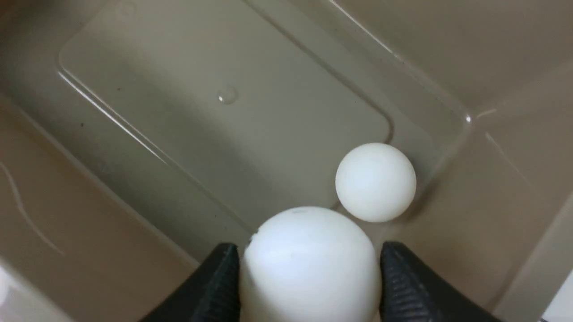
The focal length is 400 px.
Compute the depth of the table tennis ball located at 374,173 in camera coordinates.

~18.8 cm

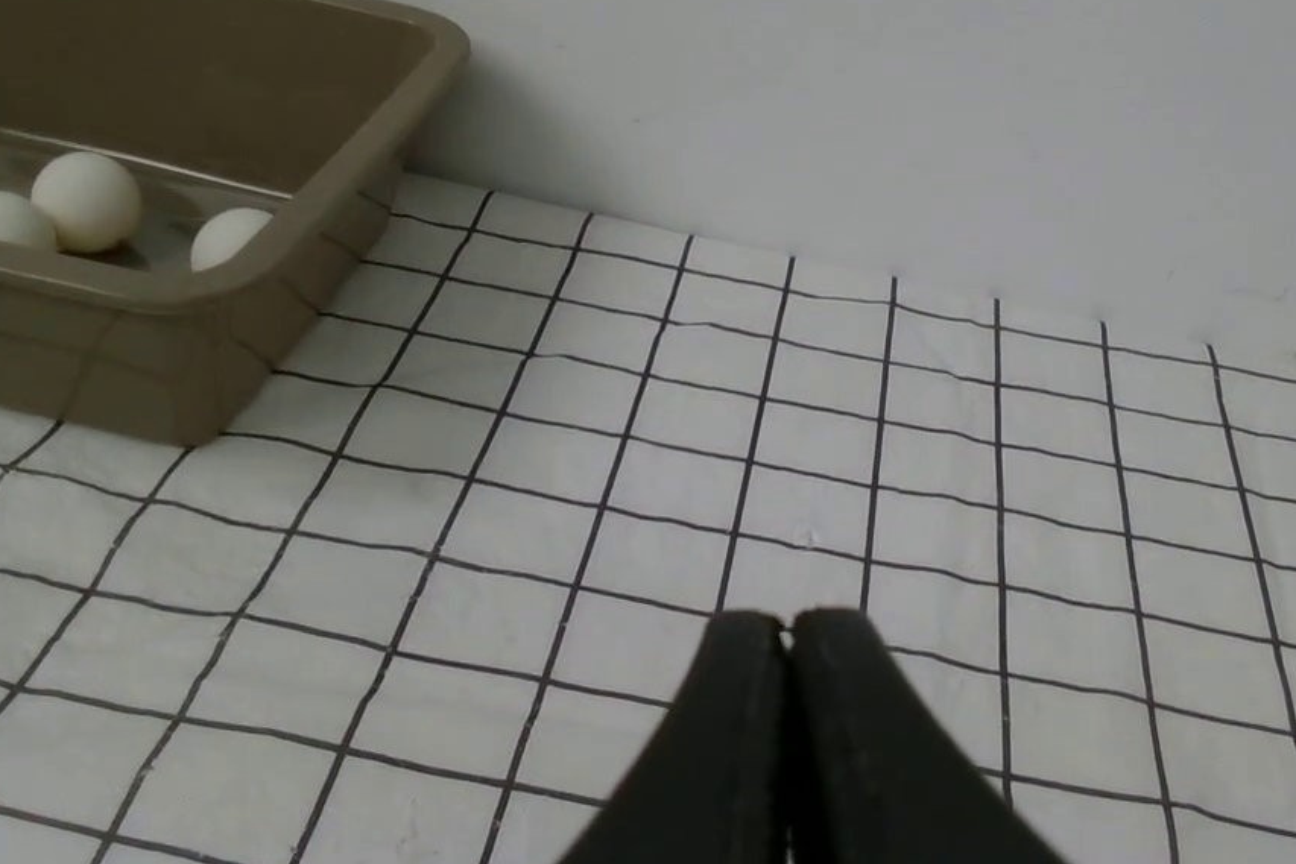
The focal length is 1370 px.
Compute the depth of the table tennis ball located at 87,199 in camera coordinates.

~54.5 cm

